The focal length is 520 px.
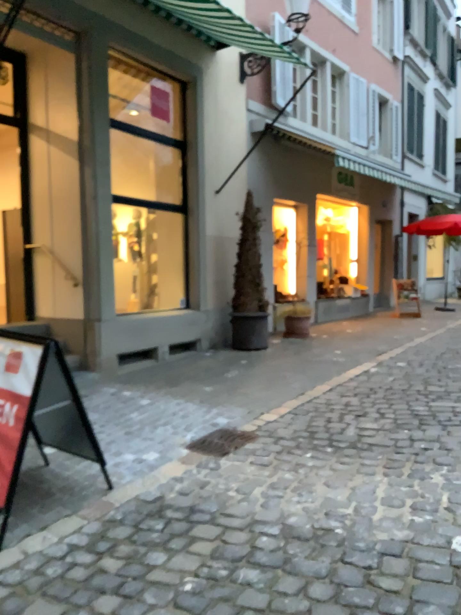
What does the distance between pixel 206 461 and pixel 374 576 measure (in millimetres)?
1587

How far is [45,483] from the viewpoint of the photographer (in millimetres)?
3191

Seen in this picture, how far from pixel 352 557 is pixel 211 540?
0.67 m

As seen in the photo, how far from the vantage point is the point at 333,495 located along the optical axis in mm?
2887

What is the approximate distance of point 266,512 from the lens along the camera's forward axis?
273 cm

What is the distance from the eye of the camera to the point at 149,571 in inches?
89.3

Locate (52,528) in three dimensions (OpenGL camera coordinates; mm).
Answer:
(-926, -1193, -2711)

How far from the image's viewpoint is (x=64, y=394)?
157 inches

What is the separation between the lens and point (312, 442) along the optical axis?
3.77 m

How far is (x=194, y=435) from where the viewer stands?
13.0 ft

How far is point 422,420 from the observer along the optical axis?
405 cm

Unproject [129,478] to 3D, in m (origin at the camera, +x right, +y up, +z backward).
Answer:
(-0.63, -1.12, -3.25)

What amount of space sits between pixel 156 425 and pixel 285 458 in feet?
3.90

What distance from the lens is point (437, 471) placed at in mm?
3115

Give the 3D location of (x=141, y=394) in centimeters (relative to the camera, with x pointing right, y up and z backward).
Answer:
(-85, -90, -499)

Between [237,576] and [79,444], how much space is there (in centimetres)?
171
